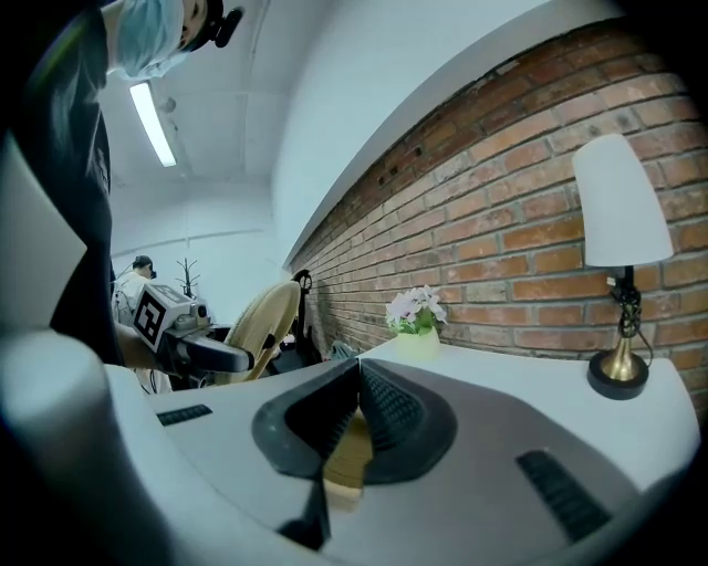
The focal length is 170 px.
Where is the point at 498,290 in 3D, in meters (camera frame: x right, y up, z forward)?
(0.352, -0.024, 0.343)

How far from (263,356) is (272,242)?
2907 mm

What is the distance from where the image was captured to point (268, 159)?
227.4 centimetres

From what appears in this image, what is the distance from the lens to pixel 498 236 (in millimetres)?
323

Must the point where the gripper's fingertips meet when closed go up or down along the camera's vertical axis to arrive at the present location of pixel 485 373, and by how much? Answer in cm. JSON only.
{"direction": "down", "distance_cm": 15.9}

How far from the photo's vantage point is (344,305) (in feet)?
3.68

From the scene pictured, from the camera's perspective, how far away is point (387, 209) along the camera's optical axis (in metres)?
0.63

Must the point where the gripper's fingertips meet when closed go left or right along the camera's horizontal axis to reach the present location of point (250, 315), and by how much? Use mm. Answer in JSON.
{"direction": "left", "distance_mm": 123}

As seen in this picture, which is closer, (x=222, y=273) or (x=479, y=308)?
(x=479, y=308)

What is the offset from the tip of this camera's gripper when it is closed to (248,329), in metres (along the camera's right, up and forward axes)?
(-0.124, -0.007, 0.069)

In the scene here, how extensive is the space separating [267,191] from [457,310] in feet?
11.56

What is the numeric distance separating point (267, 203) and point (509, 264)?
3439 millimetres

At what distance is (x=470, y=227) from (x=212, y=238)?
3.32m

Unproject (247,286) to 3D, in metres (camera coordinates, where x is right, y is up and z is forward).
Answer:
(-1.792, -0.106, 2.426)

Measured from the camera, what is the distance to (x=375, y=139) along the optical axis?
0.44 m

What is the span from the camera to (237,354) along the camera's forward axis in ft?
0.49

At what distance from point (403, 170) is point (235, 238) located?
294.0 centimetres

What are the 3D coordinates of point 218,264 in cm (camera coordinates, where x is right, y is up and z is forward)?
(-225.2, 25.4, 224.1)

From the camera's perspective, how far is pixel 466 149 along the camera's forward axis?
329 mm

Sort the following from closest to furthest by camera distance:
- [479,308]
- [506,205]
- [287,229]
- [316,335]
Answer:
[506,205] < [479,308] < [287,229] < [316,335]

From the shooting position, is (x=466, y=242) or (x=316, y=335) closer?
(x=466, y=242)

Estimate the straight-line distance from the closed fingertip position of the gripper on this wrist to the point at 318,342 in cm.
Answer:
205.9

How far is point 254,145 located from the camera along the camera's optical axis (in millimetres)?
1862

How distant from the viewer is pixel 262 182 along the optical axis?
2.69 meters

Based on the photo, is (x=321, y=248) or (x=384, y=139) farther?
(x=321, y=248)

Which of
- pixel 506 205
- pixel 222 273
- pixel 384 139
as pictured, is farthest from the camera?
pixel 222 273

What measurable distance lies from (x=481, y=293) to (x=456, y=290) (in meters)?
0.08
